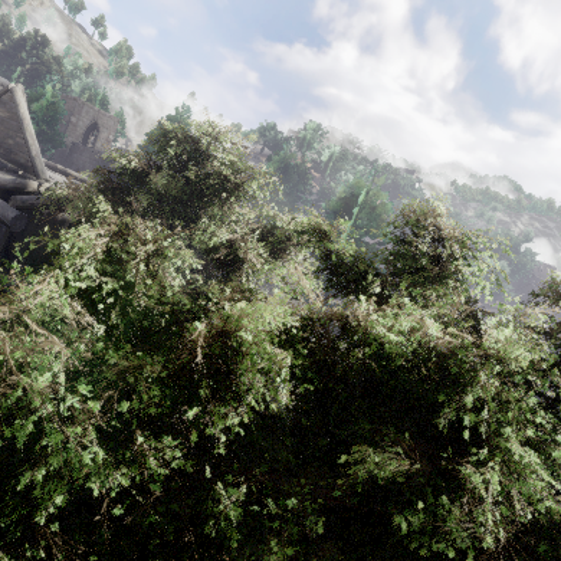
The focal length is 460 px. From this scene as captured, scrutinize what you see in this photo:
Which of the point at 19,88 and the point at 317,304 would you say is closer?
the point at 317,304

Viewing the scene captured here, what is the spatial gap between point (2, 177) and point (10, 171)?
631 millimetres

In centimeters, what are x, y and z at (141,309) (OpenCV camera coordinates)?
(-175, 35, 569)

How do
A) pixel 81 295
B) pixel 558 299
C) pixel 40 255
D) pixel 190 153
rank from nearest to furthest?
pixel 81 295
pixel 558 299
pixel 190 153
pixel 40 255

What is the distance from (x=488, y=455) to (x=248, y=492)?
2.18 metres

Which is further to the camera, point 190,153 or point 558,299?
point 190,153

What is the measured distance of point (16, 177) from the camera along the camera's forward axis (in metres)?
16.1

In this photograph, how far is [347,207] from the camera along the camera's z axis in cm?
2871

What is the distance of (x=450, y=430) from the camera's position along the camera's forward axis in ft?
16.0

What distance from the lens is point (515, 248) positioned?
82021mm

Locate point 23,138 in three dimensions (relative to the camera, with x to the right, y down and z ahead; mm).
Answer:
(-10140, -5613, 16772)

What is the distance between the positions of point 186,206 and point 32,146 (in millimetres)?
8755

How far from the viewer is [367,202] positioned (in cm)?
2834

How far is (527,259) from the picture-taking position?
81.6 metres

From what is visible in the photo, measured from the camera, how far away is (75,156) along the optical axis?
46.1m

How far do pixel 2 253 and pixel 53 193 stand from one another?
6222mm

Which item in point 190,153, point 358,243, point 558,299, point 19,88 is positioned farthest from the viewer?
point 358,243

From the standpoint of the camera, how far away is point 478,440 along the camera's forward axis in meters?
4.81

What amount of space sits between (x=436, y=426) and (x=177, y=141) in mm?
9660

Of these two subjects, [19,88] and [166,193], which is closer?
[166,193]

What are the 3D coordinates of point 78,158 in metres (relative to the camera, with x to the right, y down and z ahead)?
(-21.46, -12.98, 45.84)

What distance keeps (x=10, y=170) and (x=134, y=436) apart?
16.5m

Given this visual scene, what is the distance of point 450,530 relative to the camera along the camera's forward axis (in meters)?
4.20
